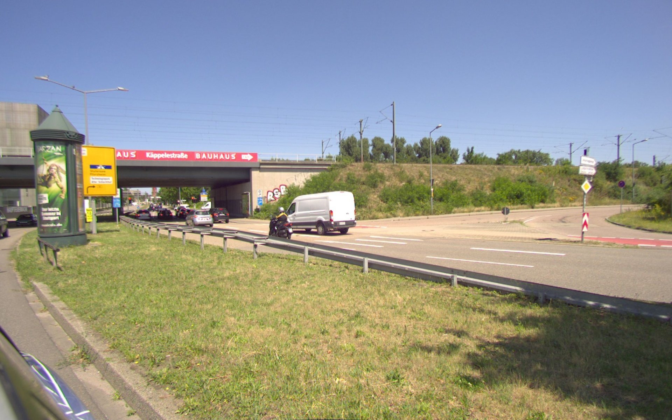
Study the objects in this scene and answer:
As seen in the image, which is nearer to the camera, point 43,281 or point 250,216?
point 43,281

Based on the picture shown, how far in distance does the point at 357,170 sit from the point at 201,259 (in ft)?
117

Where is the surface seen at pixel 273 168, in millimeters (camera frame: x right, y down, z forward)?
(-7017, -4757, 42904)

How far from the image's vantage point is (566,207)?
141ft

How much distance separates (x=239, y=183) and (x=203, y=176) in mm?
8123

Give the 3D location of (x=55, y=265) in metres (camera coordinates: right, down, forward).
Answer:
(-7.10, 1.43, 8.99)

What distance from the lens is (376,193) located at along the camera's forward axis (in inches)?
1580

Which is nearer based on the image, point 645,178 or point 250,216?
point 250,216

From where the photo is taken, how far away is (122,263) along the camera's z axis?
996 centimetres

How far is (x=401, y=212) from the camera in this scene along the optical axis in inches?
1389

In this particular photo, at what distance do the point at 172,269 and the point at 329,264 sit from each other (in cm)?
385

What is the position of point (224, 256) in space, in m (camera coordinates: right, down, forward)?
(-3.18, 1.38, 10.41)

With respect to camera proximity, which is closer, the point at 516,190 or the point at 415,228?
the point at 415,228

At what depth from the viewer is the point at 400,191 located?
3956cm

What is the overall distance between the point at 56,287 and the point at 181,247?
715cm

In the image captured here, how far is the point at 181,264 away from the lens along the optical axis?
9.30 meters

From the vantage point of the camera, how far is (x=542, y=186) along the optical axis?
46.8 metres

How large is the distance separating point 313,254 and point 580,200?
174 feet

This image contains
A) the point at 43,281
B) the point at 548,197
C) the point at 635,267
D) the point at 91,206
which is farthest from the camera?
the point at 548,197

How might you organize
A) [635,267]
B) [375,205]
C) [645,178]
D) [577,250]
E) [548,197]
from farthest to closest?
[645,178] > [548,197] > [375,205] > [577,250] > [635,267]

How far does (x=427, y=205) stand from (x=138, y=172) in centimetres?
3245

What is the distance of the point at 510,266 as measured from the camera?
8816 mm

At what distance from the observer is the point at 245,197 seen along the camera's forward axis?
4464 cm
